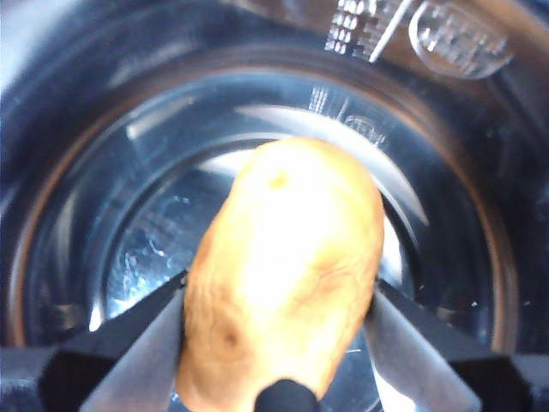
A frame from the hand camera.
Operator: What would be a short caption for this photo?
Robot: Potato held above a shiny metal container
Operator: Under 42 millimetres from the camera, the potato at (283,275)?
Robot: No.
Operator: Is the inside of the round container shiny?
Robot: Yes, its metallic surface is shiny and reflective.
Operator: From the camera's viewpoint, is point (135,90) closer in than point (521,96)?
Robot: No.
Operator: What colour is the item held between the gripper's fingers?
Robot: It is a yellowish tan, with a bright white glare on it.
